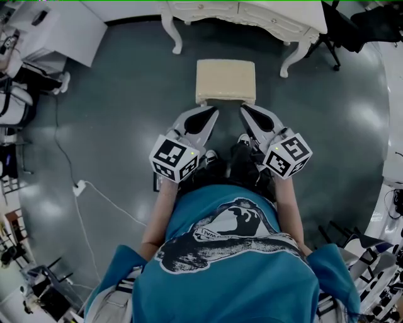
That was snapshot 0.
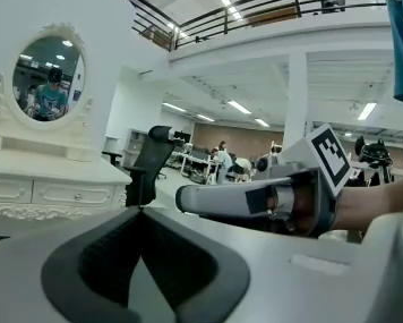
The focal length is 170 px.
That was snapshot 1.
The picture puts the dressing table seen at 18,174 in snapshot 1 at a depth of 41 centimetres.
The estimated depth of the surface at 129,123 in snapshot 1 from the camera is 407 centimetres.
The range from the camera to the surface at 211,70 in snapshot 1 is 294 centimetres.
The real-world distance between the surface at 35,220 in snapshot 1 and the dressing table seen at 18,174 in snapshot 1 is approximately 23 centimetres.
